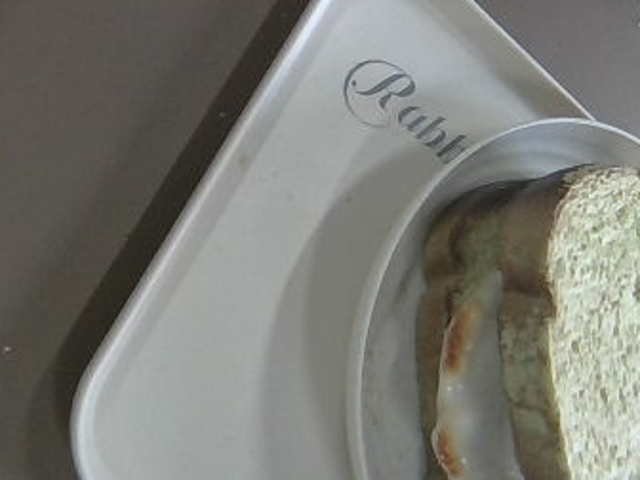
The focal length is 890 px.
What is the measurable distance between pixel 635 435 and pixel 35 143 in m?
0.215

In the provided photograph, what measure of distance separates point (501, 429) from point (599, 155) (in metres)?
0.121

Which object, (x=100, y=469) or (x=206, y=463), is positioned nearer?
(x=100, y=469)

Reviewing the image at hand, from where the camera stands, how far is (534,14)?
0.364 metres

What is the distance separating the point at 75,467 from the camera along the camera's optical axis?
0.860 feet

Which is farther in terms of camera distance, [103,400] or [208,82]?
[208,82]

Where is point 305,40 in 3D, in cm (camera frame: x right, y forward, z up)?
(-0.5, 30.0, 6.8)

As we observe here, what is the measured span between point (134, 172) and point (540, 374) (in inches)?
5.45

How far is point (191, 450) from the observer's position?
0.280 meters

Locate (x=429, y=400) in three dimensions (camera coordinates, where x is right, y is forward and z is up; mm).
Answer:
(38, 320, -56)

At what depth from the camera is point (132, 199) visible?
271 millimetres

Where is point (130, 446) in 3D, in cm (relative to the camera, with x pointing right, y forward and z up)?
(-5.7, 26.9, -6.2)

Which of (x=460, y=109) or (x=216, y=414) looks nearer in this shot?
(x=216, y=414)

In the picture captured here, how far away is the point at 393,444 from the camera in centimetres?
32.2

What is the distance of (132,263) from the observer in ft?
0.891

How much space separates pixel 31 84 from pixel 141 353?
88mm

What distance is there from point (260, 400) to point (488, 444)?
78 millimetres

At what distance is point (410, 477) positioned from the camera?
326 millimetres

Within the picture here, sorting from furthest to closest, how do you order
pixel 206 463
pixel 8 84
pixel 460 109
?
1. pixel 460 109
2. pixel 206 463
3. pixel 8 84

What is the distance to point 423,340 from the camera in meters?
0.321

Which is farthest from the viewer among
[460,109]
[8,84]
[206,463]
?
[460,109]

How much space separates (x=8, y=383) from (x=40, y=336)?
0.016m

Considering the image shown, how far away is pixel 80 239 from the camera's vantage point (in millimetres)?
263
